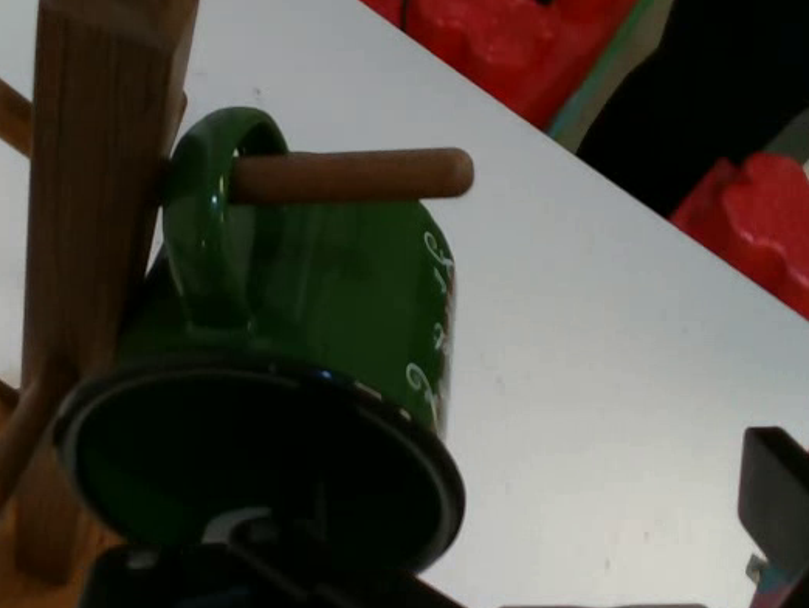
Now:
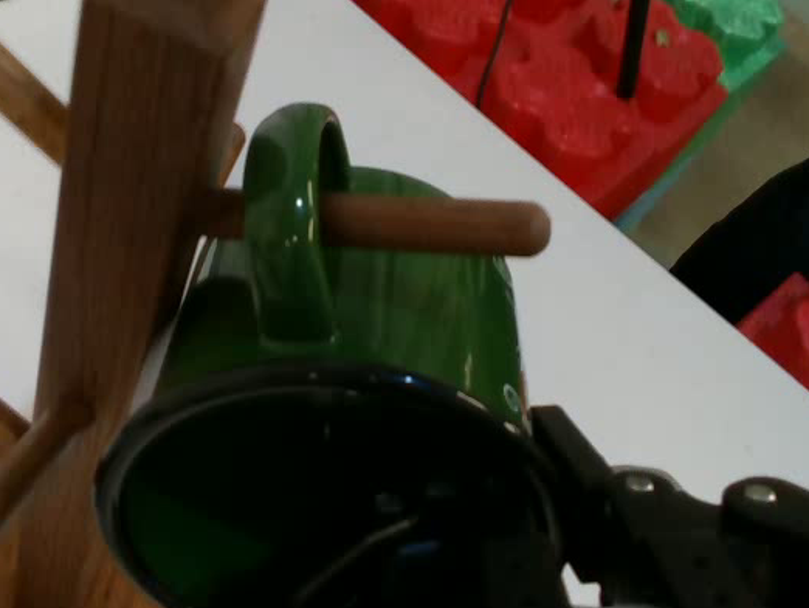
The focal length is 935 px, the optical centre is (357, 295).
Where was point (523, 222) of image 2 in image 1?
[448, 169]
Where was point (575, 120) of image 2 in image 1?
[499, 31]
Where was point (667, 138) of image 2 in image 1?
[589, 40]
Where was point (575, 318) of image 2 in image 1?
[516, 228]
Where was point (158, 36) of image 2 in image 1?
[111, 38]
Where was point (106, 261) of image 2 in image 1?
[79, 239]
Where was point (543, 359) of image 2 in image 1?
[488, 270]
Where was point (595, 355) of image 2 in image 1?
[537, 262]
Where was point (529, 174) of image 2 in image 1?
[459, 93]
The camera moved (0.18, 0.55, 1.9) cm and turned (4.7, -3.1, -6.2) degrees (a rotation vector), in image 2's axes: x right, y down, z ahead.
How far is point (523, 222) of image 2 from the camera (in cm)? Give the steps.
Match in image 1: (448, 169)
Lens distortion: small
Without the rotation = (448, 169) rotated by (-4.7, 3.1, 6.2) degrees = (507, 259)
Parallax in y = 259 - 222 = 37 px
Pixels from centre = 259 - 295 = -36 px
Depth = (focal length * move down - pixels from centre * move ahead) / parallax = (935 * 0.55 - (-36) * 1.9) / 37 = (514.25 - (-68.4)) / 37 = 582.65 / 37 = 15.7 cm
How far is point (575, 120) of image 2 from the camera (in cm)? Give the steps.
Match in image 1: (499, 31)
Lens distortion: small
Without the rotation = (499, 31) rotated by (-4.7, 3.1, 6.2) degrees = (571, 129)
Parallax in y = 129 - 120 = 9 px, too small to triangulate
Depth ~ 79.2 cm
